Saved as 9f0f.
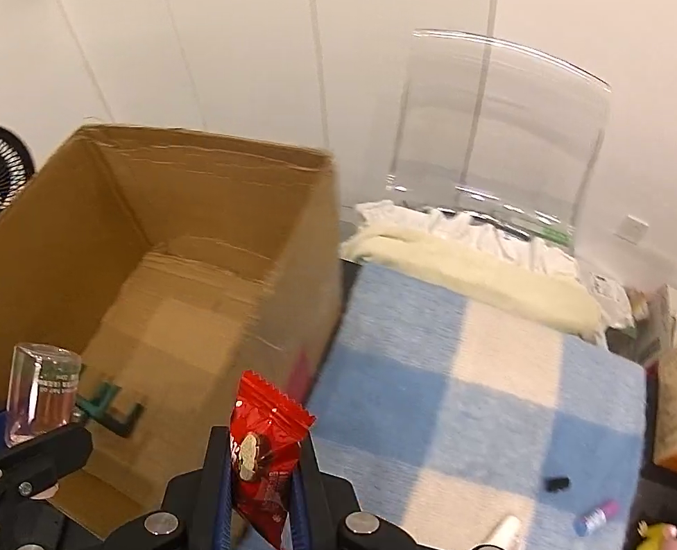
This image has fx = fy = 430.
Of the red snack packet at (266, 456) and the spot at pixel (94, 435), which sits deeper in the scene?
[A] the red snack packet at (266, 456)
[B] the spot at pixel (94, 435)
B
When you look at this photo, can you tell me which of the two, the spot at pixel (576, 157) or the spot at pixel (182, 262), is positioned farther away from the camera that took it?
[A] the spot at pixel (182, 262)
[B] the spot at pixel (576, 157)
B
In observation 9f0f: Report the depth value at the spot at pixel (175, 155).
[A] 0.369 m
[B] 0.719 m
A
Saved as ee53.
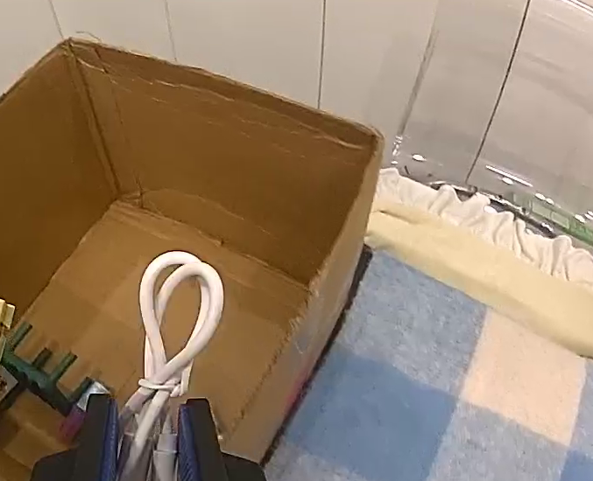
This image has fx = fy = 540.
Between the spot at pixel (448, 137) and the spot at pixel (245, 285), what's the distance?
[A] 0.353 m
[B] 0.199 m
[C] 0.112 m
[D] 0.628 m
D
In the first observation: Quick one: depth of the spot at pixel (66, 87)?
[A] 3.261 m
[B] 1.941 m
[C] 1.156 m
C
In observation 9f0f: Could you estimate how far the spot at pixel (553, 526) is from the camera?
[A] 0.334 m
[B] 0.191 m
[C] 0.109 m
A
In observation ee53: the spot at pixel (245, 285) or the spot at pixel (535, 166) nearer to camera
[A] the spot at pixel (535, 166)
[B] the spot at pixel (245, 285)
B
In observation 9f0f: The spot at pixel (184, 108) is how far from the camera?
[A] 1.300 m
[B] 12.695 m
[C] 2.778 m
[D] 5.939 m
A
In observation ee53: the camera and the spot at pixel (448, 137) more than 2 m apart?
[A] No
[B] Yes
A
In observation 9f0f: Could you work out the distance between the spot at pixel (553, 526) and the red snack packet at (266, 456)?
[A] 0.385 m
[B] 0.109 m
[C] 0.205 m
A
